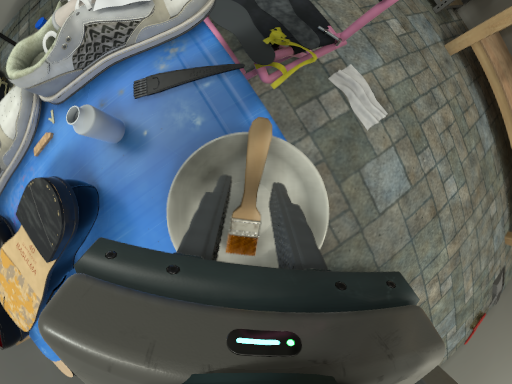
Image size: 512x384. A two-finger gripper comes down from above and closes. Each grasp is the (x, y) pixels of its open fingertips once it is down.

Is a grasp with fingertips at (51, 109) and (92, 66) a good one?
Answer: No

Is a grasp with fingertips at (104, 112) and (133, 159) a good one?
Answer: No

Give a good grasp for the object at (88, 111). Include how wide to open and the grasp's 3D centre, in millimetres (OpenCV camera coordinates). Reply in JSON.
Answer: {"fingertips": [[83, 147], [102, 98]], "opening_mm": 53, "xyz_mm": [-166, -70, 181]}

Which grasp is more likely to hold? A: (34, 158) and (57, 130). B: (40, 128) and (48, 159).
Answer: A

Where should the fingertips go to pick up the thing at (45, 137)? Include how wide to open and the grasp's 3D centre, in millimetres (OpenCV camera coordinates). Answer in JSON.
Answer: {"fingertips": [[41, 133], [47, 152]], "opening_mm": 37, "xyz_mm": [-313, -72, 224]}

